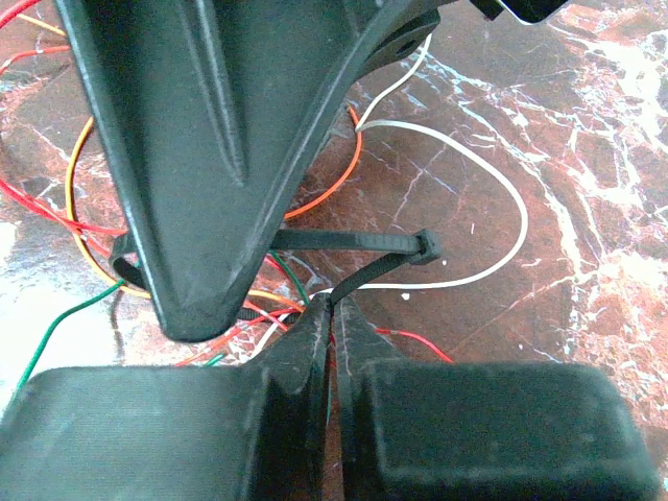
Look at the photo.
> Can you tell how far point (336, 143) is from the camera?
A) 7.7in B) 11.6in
A)
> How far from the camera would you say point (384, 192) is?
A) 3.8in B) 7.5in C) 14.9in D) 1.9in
B)
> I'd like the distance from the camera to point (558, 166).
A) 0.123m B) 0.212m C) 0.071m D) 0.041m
B)
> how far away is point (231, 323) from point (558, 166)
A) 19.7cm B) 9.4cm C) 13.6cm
A)
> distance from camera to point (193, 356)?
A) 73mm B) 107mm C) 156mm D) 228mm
C)
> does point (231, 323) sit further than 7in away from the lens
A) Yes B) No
B)
